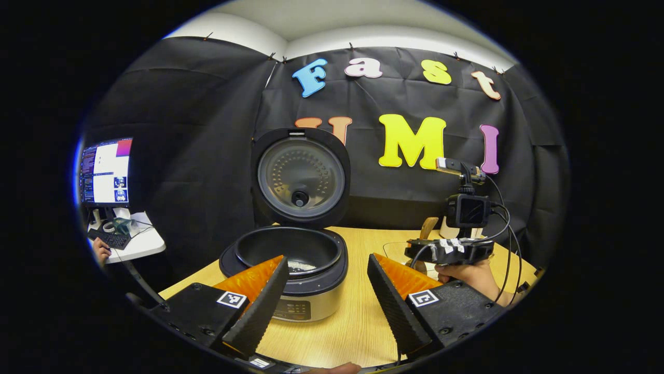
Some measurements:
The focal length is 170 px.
Relative to the camera, pixel (402, 165) sits at a depth of 28.0 inches.
Between the rice cooker at (303, 291) and pixel (448, 235), the one that lies farther from the camera is pixel (448, 235).
From the lens, the little white rice at (302, 266) is about 12.8 inches away.
